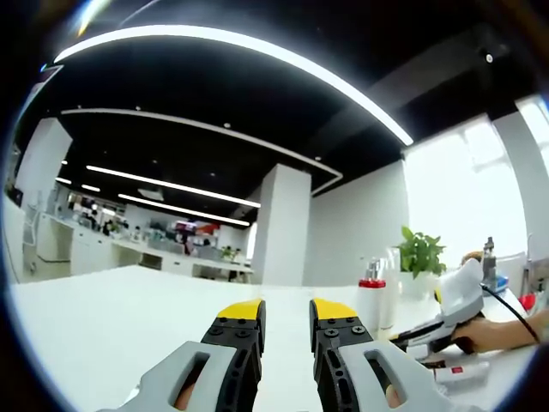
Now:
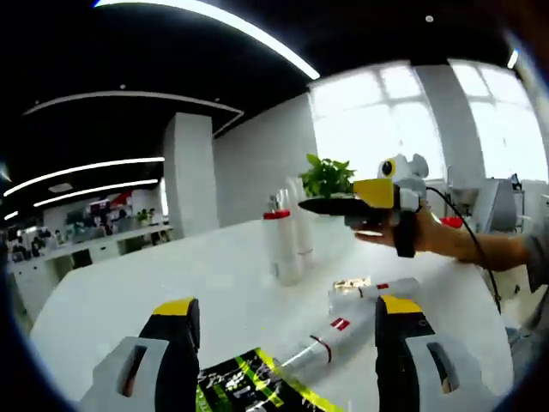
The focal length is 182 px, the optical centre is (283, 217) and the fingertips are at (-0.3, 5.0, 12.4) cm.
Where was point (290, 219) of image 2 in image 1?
[383, 291]
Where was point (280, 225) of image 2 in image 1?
[376, 296]
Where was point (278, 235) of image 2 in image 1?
[368, 305]
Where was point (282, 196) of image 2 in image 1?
[382, 266]
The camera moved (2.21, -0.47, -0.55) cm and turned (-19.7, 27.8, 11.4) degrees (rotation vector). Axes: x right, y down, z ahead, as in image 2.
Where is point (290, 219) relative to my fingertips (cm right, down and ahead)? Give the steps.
Same point in image 1: (383, 291)
Lens distortion: too large to triangulate
Depth ≈ 30.4 cm
Right of the camera = (x - centre x) × depth / focal length = (290 - 283) × 30.4 / 182 = 1.2 cm
Down from the camera = (y - centre y) × depth / focal length = (219 - 217) × 30.4 / 182 = 0.3 cm
Offset = (right, down, depth) - fingertips = (1.2, 0.3, 30.4) - (-0.3, 5.0, 12.4) = (1.5, -4.7, 18.0) cm
Between the fingers? no
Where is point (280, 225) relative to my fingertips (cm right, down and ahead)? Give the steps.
Same point in image 1: (376, 296)
Lens distortion: too large to triangulate
Depth ≈ 29.2 cm
Right of the camera = (x - centre x) × depth / focal length = (280 - 283) × 29.2 / 182 = -0.5 cm
Down from the camera = (y - centre y) × depth / focal length = (225 - 217) × 29.2 / 182 = 1.3 cm
Offset = (right, down, depth) - fingertips = (-0.5, 1.3, 29.2) - (-0.3, 5.0, 12.4) = (-0.2, -3.7, 16.8) cm
Between the fingers? no
